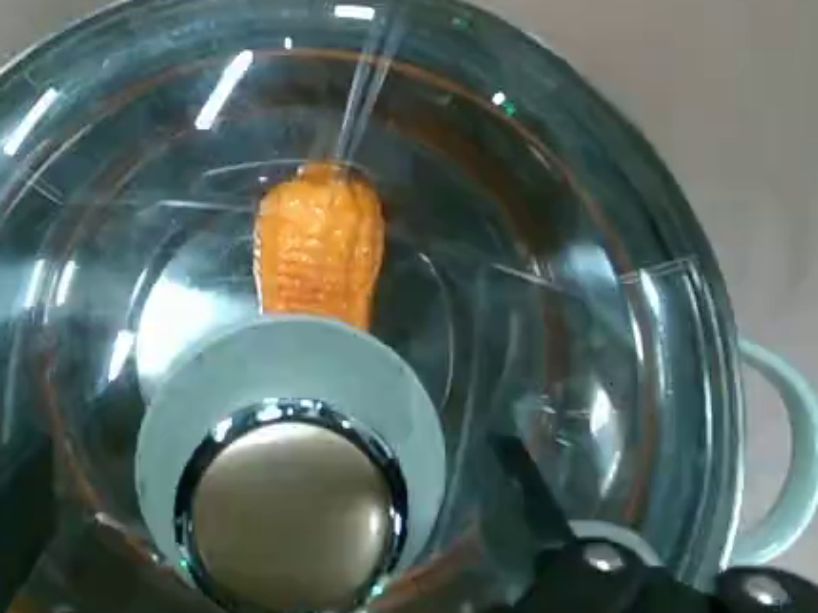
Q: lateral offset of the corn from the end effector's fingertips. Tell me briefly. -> Approximately 0.009 metres to the right.
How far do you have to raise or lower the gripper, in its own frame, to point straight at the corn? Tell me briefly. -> Just 0.033 metres up.
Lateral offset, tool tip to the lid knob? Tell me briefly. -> Close to 0.006 metres to the right.
